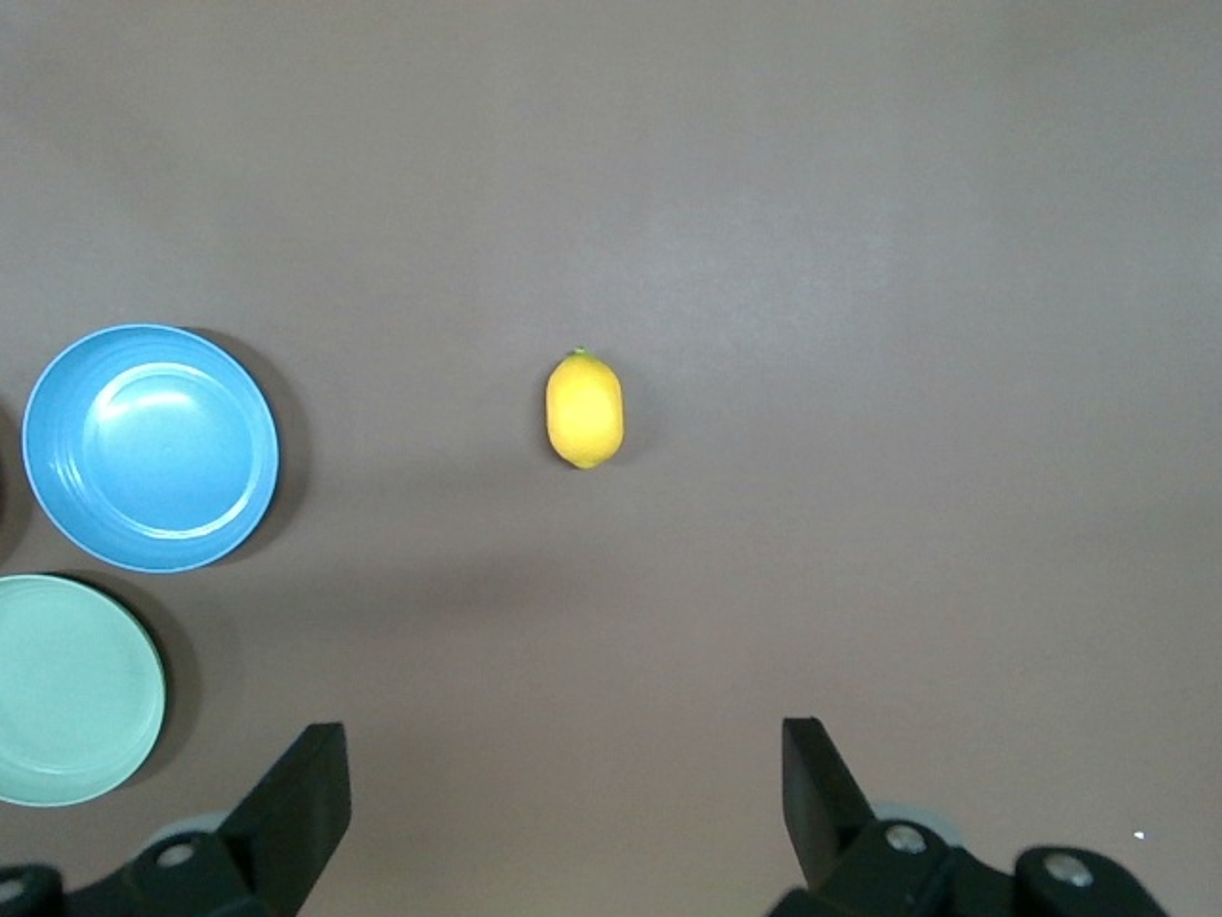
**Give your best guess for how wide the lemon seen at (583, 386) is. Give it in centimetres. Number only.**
5.6

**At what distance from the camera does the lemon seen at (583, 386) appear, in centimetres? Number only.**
54.7

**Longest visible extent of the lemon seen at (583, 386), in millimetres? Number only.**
91

